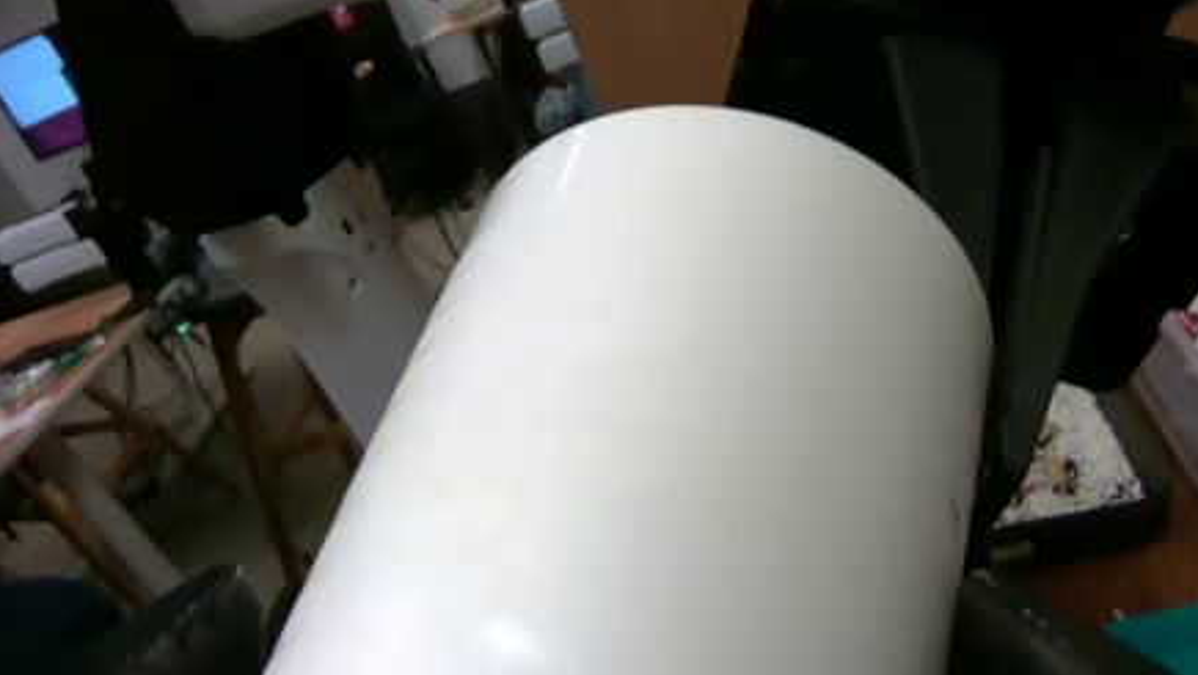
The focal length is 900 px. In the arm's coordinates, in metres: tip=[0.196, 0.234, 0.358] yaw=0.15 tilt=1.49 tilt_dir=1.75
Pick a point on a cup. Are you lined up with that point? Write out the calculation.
Cup: at (667, 428)
Where the gripper would land if it went straight down: (600, 612)
Error right in the picture ≈ 0.014 m
Error up in the picture ≈ -0.005 m (measured in the arm's xy plane; from this camera angle, the point appears above the landing spot)
Picture right, in the arm's axes = (cos(yaw), sin(yaw)) = (cos(0.15), sin(0.15)) = (0.989, 0.149)
Picture up, in the arm's axes = (-sin(yaw), cos(yaw)) = (-0.149, 0.989)
Move = error right · picture right + error up · picture up = 0.014 · (0.989, 0.149) + (-0.005) · (-0.149, 0.989) = (0.015, -0.003) m
Goal = tip + move = (0.196, 0.234) + (0.015, -0.003) = (0.211, 0.231) m
Length of the move = √(0.015² + (-0.003)²) = 0.015 m
Lined up (within 0.02 m)? 0.015 < 0.02, so yes
